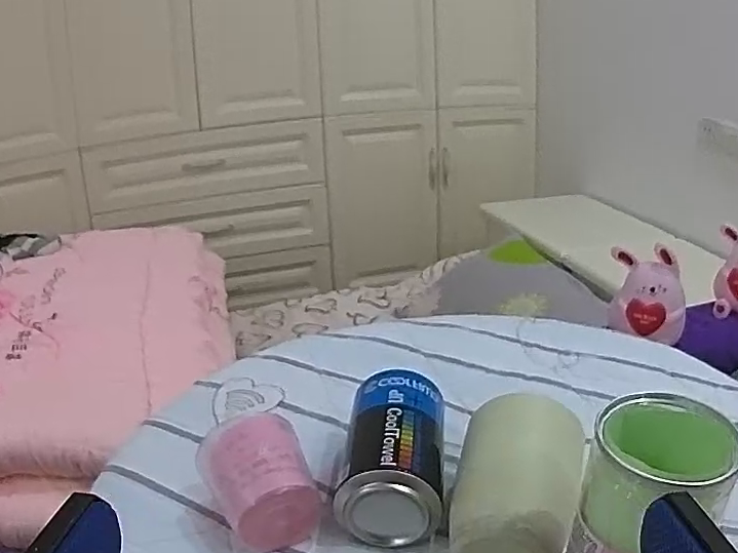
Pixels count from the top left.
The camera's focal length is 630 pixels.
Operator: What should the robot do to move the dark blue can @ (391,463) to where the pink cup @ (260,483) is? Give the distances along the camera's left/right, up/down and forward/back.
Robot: Left: 3.0 inches, down: 0.5 inches, forward: 0.0 inches.
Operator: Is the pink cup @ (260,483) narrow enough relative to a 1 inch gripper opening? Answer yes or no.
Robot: No.
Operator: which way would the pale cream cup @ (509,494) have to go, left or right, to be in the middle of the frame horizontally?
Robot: Left.
